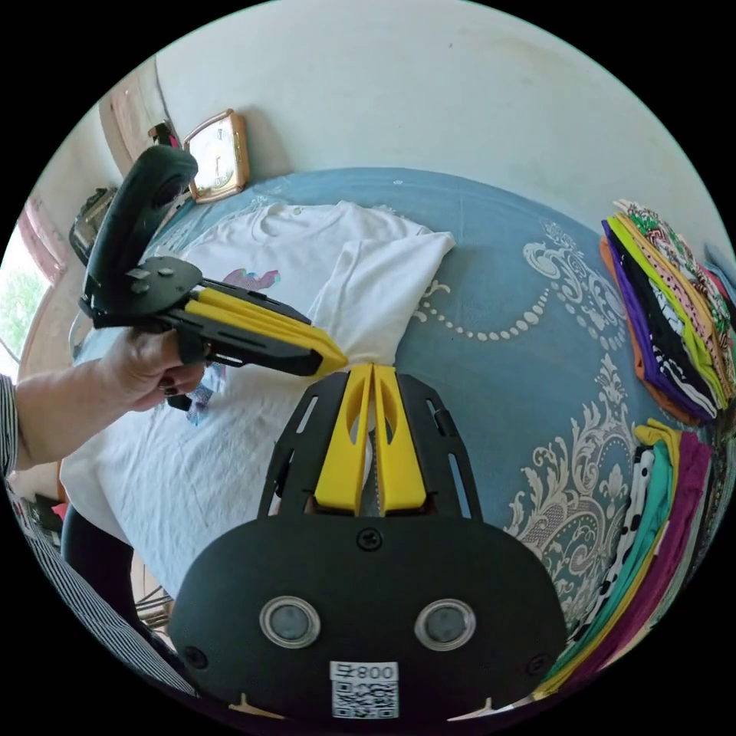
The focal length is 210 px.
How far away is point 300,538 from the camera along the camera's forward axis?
0.143 feet

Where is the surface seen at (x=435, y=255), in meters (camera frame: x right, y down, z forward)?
(0.107, -0.197, 0.316)

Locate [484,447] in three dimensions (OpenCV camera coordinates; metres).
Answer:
(0.124, 0.078, 0.206)

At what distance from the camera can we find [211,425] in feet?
0.790

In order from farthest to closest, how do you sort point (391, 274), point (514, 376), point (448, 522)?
point (391, 274), point (514, 376), point (448, 522)

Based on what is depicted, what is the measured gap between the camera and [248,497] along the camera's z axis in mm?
200

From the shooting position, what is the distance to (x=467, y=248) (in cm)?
33.7

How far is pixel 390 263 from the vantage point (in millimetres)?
324

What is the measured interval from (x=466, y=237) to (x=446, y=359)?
289 millimetres

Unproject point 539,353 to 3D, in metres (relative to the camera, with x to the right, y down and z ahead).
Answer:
(0.233, -0.030, 0.242)

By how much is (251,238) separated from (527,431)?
652 millimetres

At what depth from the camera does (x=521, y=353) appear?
24.5cm

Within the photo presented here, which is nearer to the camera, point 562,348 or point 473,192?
point 562,348

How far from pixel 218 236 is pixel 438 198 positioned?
619mm

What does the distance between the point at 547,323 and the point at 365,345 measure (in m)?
0.284

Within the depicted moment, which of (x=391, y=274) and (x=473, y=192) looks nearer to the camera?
(x=391, y=274)

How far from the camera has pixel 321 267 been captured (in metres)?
0.339

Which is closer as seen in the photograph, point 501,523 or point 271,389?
point 501,523

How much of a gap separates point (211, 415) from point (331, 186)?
687 mm

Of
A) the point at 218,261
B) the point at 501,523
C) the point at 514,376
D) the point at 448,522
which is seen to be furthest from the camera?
the point at 218,261

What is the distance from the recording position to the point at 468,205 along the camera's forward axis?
40.5cm

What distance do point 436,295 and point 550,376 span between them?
197 mm

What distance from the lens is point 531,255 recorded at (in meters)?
0.325
